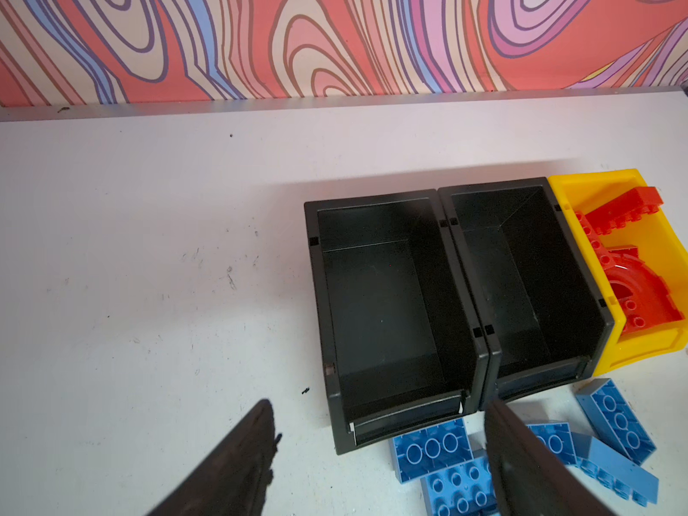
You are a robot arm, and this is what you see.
Question: Which object has the larger distance to the gripper's fingertips, the blue brick at 613,420 or the black bin at 401,336?
Answer: blue brick

Question: For the yellow container at 585,192 to reach the blue brick at 613,420, which vertical direction in the image does it need to move?
Answer: down

Question: Horizontally in the frame, is the hand to the right or left of the yellow container at 585,192?
Answer: left

